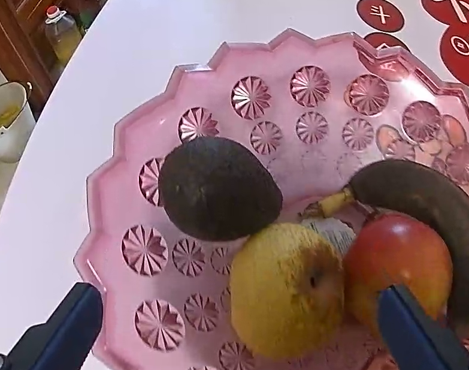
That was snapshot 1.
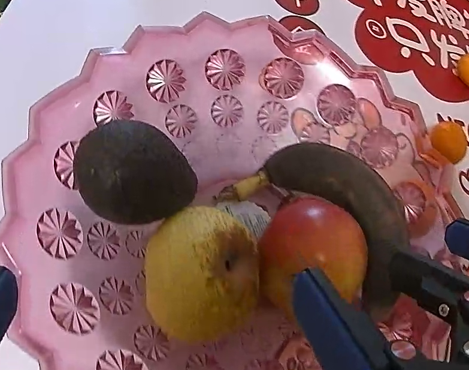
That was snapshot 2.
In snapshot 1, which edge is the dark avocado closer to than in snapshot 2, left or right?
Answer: Right.
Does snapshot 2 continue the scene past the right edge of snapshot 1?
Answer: Yes.
